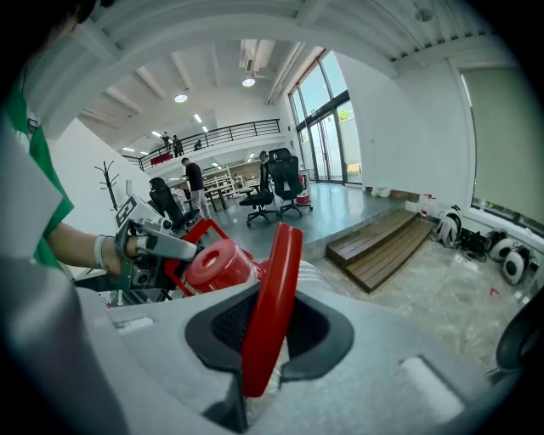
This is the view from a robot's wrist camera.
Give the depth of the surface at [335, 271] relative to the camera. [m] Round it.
1.3m
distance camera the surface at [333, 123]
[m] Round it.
3.3m
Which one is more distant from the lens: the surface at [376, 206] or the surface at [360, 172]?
the surface at [360, 172]
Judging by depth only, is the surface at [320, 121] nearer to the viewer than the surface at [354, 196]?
no
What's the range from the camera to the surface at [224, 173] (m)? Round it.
6.6m
